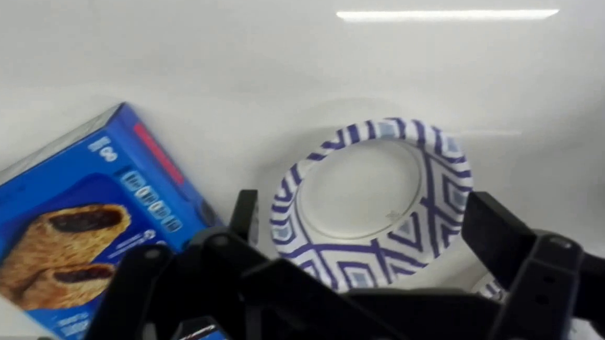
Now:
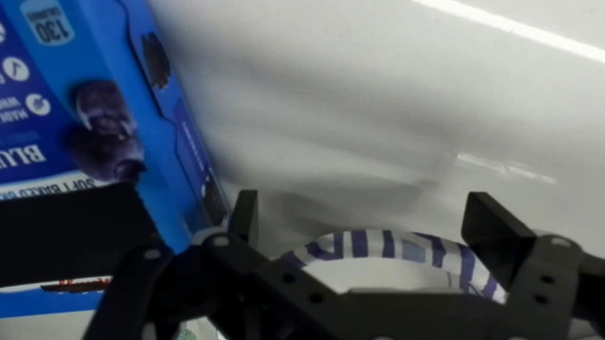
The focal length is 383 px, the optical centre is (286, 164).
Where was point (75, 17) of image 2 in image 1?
[182, 218]
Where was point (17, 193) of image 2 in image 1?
hidden
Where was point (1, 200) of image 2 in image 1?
hidden
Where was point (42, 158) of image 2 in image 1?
hidden
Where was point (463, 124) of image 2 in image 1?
[362, 188]
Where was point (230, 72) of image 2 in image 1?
hidden
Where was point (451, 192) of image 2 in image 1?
[373, 219]
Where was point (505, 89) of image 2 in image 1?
[373, 168]
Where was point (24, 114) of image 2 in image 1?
hidden
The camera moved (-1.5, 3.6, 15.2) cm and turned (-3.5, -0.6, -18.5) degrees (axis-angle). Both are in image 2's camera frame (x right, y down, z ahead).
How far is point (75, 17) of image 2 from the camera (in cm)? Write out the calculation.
Same point in image 1: (182, 218)
Lens distortion: small
Without the rotation = (182, 218) rotated by (3.5, 0.6, 18.5) degrees = (179, 160)
Parallax in y = 160 - 17 = 143 px
Pixels from centre = 160 - 164 = -4 px
Depth = (focal length * move down - pixels from centre * move ahead) / parallax = (383 * 3.6 - (-4) * 15.2) / 143 = (1378.8 - (-60.8)) / 143 = 1439.6 / 143 = 10.1 cm
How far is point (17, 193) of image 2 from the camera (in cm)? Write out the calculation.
Same point in image 1: hidden, so can't triangulate
Depth by eye: about 13.6 cm
